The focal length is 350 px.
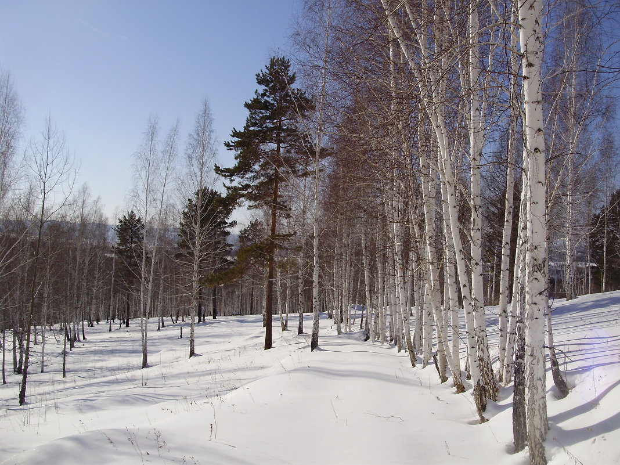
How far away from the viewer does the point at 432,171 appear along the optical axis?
27.9 feet

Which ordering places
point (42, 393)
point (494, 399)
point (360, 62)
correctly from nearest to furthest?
1. point (494, 399)
2. point (360, 62)
3. point (42, 393)

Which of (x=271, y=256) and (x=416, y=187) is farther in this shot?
(x=271, y=256)

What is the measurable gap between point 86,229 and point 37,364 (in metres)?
12.3

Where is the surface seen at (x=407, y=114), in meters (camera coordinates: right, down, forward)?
(1.23, -1.49, 4.47)

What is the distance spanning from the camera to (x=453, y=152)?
6.94m

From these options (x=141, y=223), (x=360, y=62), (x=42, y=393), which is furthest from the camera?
(x=141, y=223)

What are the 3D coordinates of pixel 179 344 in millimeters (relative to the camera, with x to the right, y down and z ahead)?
(-8891, 7610, 24047)

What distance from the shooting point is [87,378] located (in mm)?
16375

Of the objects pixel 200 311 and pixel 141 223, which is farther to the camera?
pixel 200 311

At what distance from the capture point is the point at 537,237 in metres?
3.61

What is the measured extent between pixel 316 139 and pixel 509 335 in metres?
8.84

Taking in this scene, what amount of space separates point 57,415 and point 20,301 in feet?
39.0

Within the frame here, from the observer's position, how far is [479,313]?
537 centimetres

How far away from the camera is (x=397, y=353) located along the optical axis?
12.1 m

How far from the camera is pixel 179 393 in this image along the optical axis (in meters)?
9.99

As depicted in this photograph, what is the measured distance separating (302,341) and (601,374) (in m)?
12.4

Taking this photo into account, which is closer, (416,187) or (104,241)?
(416,187)

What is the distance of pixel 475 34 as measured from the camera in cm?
408

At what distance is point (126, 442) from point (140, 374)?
39.1ft

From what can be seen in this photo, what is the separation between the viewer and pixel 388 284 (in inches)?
521

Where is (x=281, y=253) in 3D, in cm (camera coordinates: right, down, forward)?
(-148, 108, 1828)

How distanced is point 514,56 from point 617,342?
5.46 meters
